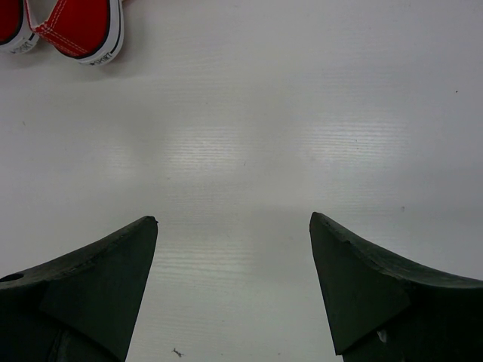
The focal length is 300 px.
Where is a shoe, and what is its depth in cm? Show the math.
Location: (84, 29)
Opposite edges: (35, 32), (123, 32)
Apparent span = 123 - 35 = 88 px
Actual span: about 7.7 cm
Distance = focal length * actual span / apparent span = 300 * 7.7 / 88 = 26.2 cm
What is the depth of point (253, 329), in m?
0.322
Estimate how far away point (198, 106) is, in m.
0.319
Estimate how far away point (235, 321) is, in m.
0.324
